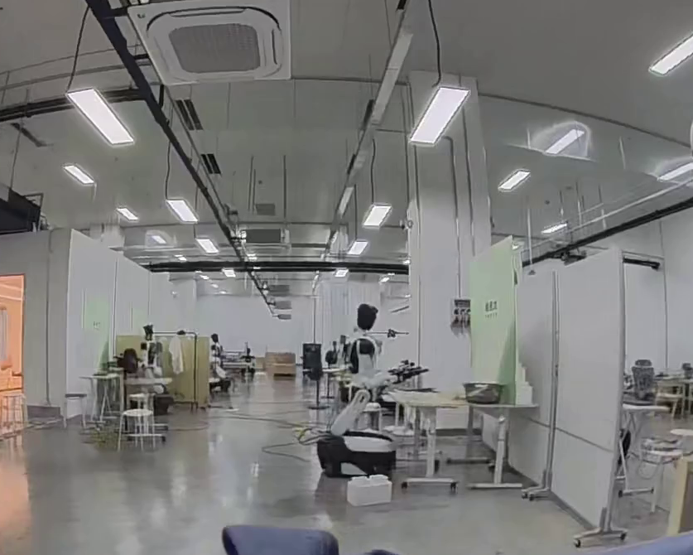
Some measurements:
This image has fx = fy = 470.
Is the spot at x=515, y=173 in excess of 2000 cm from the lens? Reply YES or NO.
NO.
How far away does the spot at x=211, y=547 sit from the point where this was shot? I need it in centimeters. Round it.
I'd estimate 232 cm.
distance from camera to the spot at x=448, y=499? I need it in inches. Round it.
About 133 in.
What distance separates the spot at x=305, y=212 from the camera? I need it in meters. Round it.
The spot at x=305, y=212 sits about 8.47 m away.
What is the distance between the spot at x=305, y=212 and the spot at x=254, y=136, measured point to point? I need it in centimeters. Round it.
About 165 cm.
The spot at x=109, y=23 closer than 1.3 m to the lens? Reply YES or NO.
NO.
